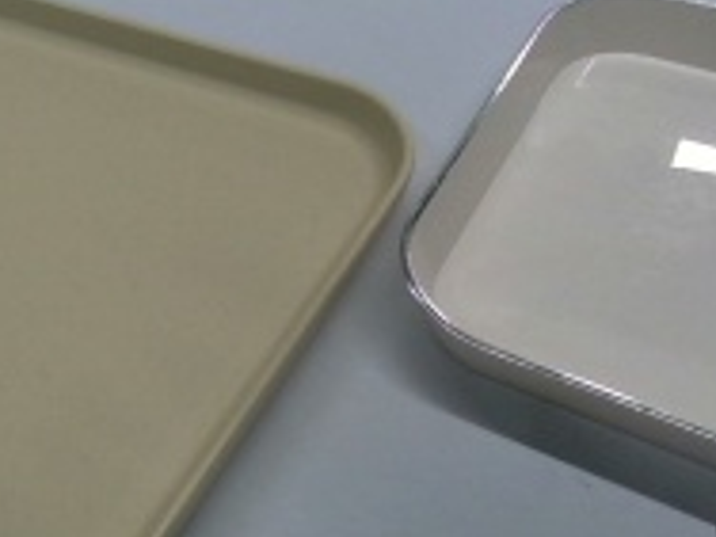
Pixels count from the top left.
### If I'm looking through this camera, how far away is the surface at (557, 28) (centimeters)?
26.3 cm

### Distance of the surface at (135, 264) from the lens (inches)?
8.4 in

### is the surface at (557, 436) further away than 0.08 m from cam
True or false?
true

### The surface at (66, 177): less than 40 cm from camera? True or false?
true

